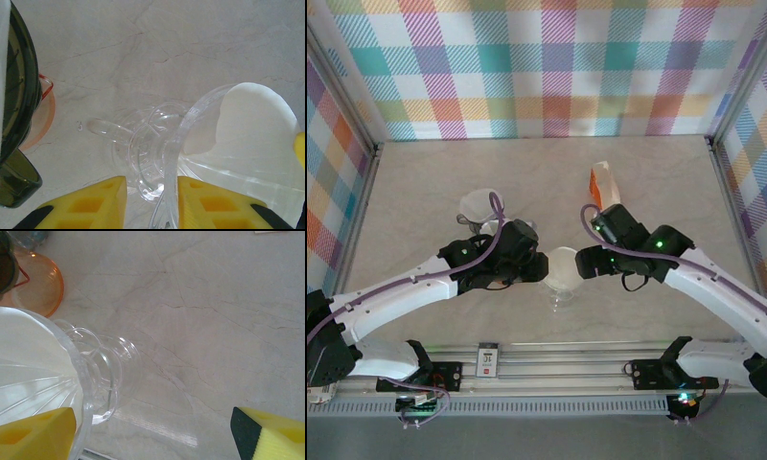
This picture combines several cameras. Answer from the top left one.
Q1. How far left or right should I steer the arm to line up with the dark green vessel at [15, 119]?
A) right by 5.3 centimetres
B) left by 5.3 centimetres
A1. B

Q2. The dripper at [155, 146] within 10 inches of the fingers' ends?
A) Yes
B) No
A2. A

